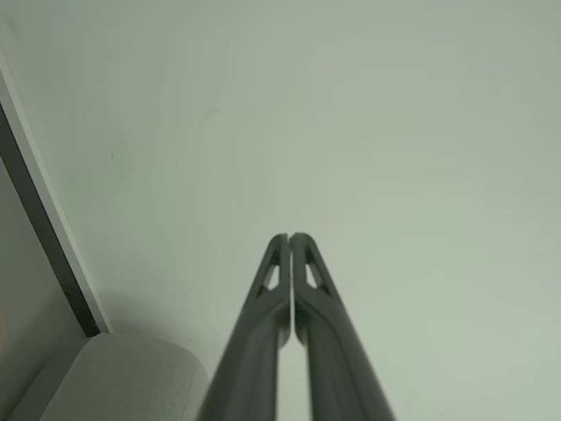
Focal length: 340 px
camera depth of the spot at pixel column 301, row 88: 51.6 centimeters.
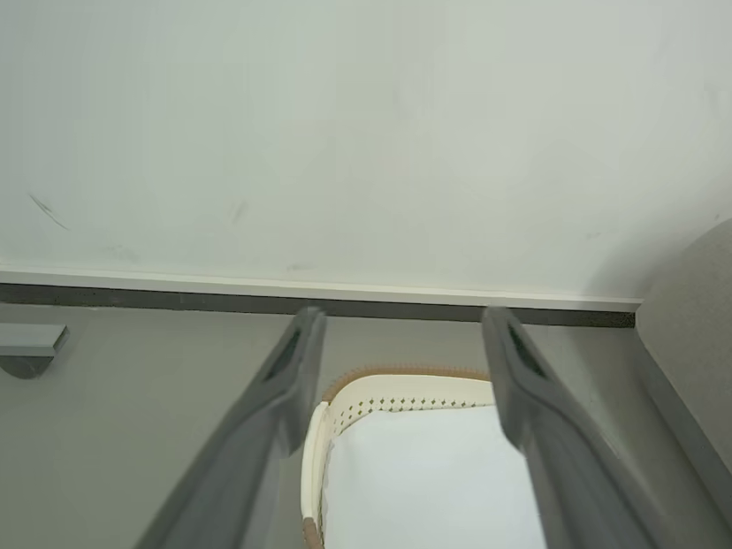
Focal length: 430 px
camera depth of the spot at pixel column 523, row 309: 77.1 centimeters.
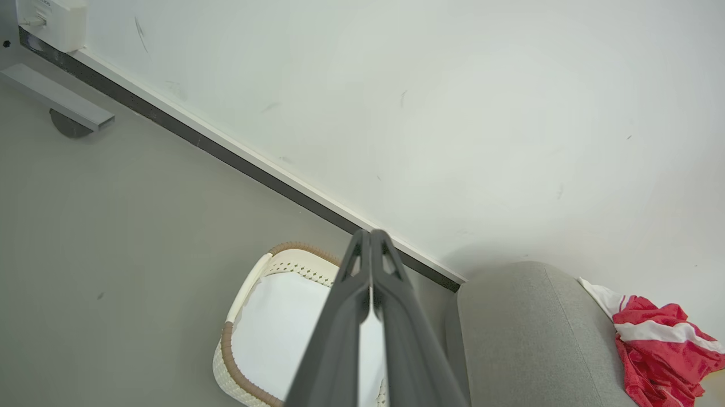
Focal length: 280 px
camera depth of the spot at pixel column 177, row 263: 48.0 centimeters.
